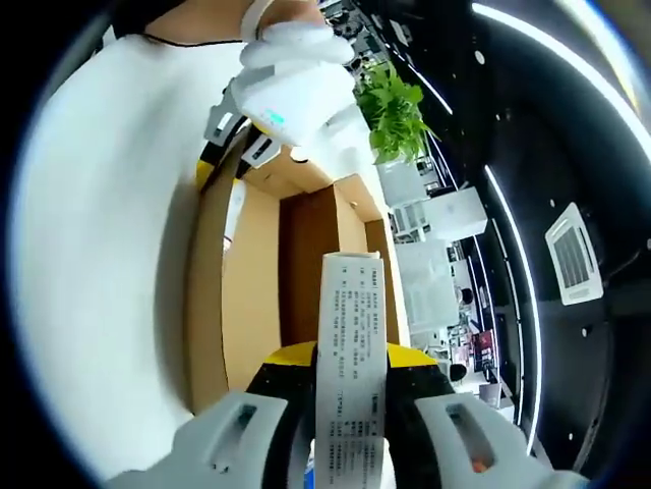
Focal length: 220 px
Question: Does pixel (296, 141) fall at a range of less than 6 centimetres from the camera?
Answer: Nope.

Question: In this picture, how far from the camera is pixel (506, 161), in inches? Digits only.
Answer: 100.4

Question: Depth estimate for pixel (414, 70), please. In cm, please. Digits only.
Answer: 376.5

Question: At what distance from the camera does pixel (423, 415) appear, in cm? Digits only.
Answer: 4.8

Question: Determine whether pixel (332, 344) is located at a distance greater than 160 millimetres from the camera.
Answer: Nope.

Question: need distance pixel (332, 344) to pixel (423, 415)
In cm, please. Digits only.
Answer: 4.4

